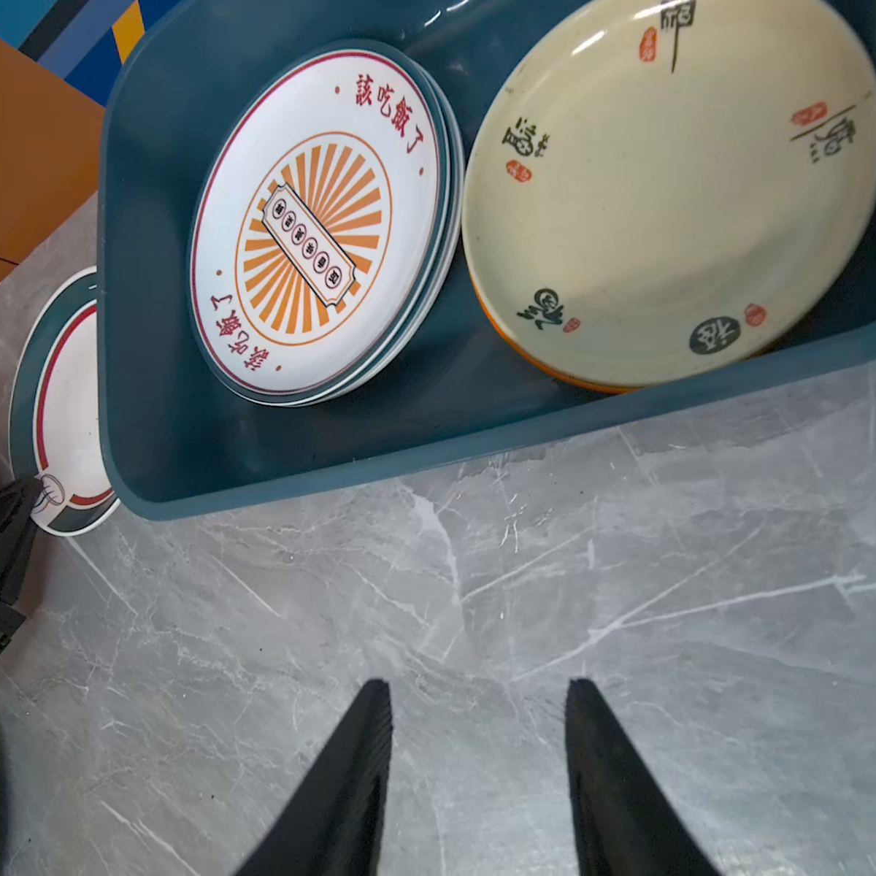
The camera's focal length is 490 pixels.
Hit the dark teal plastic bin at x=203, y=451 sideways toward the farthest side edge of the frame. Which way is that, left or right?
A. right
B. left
A
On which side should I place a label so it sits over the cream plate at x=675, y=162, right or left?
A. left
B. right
B
